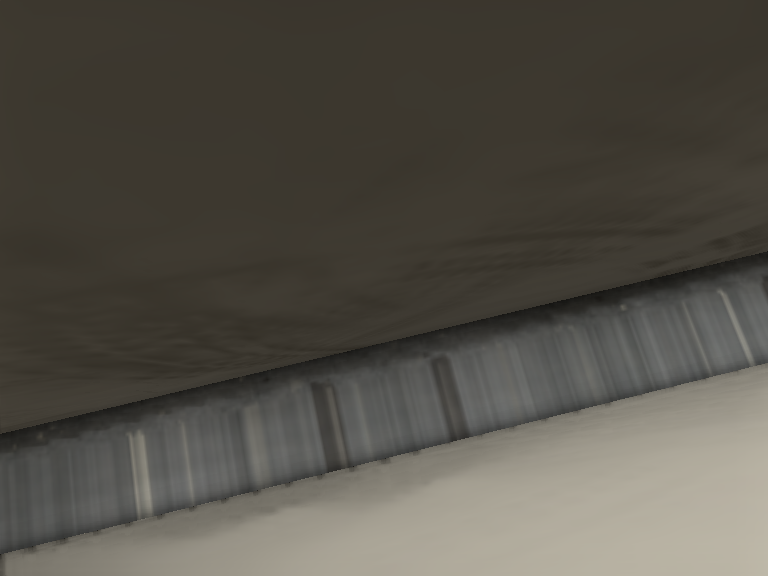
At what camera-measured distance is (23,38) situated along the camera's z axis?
0.076m

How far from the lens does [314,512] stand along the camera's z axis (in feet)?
1.365

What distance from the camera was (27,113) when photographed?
0.301 ft

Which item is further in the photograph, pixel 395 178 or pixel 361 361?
pixel 361 361

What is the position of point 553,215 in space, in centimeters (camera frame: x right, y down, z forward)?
(9.2, -3.9, 24.7)

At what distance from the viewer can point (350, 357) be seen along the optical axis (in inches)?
26.65

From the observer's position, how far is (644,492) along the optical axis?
0.264 metres

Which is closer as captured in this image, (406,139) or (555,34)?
(555,34)

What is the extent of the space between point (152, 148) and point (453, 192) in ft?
0.364

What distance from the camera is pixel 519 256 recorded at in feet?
1.072

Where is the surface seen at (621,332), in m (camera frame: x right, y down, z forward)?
(0.356, 0.067, 0.683)

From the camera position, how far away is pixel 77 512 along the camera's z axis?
632mm

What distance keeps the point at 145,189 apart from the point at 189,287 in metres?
0.100

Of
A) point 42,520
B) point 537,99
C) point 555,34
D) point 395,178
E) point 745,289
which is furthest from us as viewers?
point 745,289

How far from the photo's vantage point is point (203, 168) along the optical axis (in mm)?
125

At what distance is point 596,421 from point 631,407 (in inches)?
2.87

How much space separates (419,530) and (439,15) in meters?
0.292

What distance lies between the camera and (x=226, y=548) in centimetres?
36.5

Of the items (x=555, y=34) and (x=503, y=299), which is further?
(x=503, y=299)

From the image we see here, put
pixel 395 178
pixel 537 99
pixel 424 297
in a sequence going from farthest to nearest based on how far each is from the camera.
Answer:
pixel 424 297 > pixel 395 178 > pixel 537 99

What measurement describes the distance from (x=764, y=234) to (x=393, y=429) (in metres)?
0.512

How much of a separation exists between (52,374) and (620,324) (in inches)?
27.36

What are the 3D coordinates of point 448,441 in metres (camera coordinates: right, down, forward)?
(0.092, 0.219, 0.650)
